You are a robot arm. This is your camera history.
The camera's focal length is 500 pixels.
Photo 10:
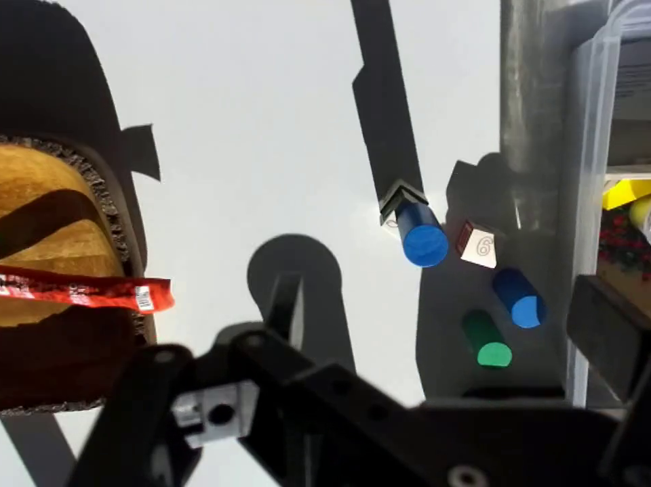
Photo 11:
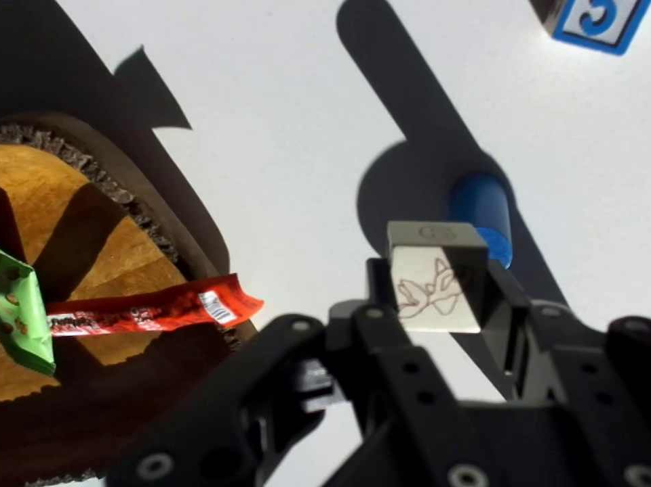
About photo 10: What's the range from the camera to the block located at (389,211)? 0.388 m
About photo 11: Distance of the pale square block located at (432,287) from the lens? 0.158 m
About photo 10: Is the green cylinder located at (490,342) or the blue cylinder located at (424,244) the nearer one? the blue cylinder
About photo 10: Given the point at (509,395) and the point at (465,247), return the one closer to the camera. the point at (465,247)
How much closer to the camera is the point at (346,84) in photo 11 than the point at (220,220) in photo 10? 0.193 m
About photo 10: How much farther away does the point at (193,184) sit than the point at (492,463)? 0.370 m
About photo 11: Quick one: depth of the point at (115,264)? 0.342 m
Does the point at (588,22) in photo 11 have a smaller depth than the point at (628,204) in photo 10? yes
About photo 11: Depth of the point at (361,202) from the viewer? 0.290 m
